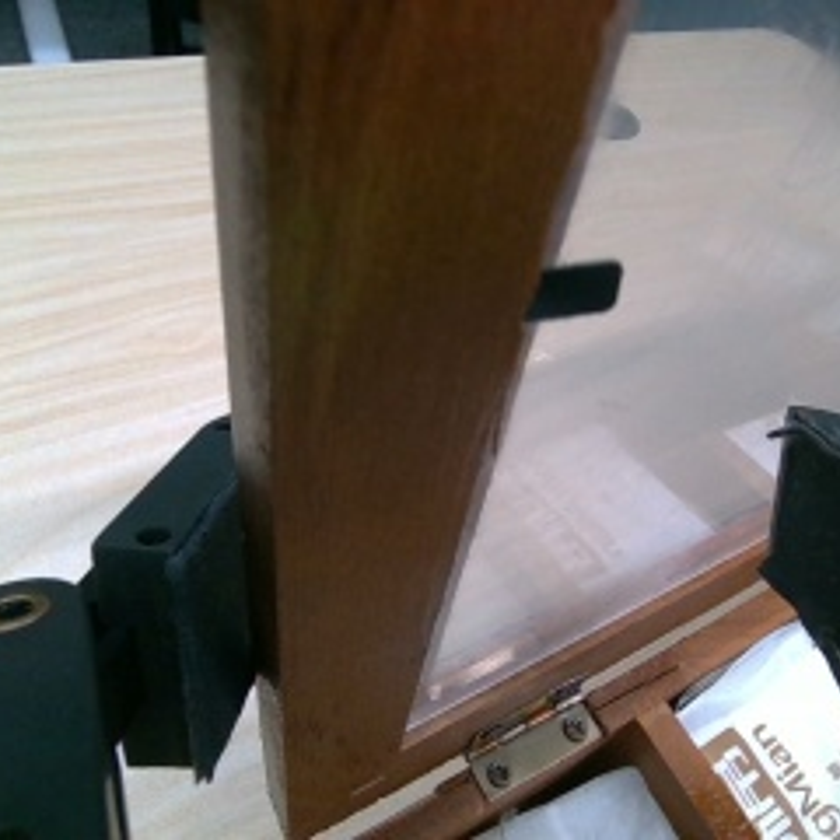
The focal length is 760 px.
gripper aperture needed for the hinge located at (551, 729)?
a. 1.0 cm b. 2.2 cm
a.

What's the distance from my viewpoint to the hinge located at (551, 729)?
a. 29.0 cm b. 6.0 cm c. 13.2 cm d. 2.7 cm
c.

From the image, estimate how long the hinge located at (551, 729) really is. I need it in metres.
0.023 m.

